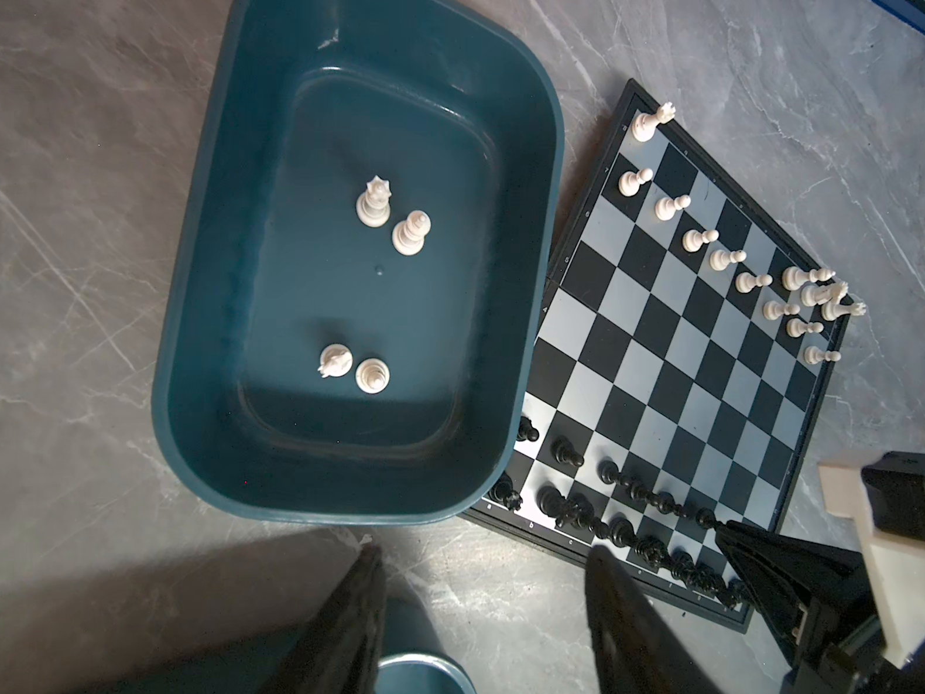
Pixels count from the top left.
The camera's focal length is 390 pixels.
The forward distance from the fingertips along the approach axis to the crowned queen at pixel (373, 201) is 17.0 cm.
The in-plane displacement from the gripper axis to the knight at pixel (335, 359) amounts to 8.6 cm left and 2.3 cm down.
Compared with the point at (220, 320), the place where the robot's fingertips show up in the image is lower.
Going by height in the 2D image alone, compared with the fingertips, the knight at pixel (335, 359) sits higher.
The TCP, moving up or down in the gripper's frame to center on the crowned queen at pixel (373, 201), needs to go 5.5 cm up.
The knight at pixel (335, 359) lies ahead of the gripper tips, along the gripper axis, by 14.2 cm.
